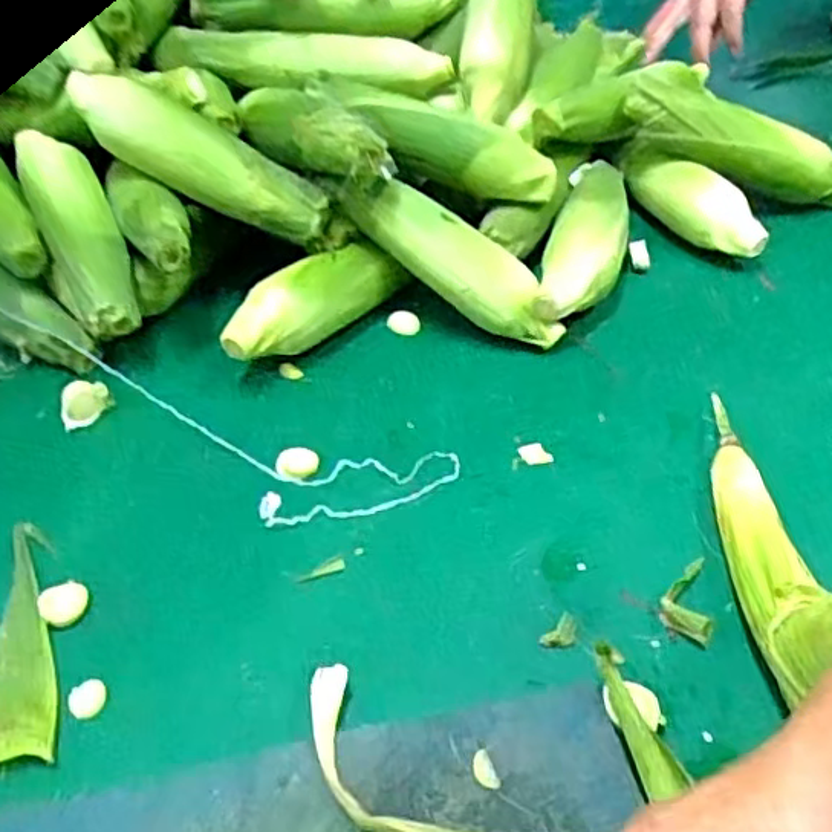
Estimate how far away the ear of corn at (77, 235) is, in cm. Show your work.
Edge pixels: (41, 133), (107, 340)
True size ~ 16.8 cm
Apparent size = sqrt((107 - 41)**2 + (340 - 133)**2) = 217 px
Focal length ~ 860 px
Distance = focal length * true size / apparent size = 860 * 16.8 / 217 = 66.6 cm
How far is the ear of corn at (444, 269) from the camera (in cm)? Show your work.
Edge pixels: (352, 183), (554, 346)
True size ~ 20.0 cm
Apparent size = sqrt((554 - 352)**2 + (346 - 183)**2) = 260 px
Distance = focal length * true size / apparent size = 860 * 20.0 / 260 = 66.2 cm
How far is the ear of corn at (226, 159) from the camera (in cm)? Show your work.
Edge pixels: (65, 86), (346, 236)
True size ~ 24.9 cm
Apparent size = sqrt((346 - 65)**2 + (236 - 86)**2) = 319 px
Distance = focal length * true size / apparent size = 860 * 24.9 / 319 = 67.1 cm
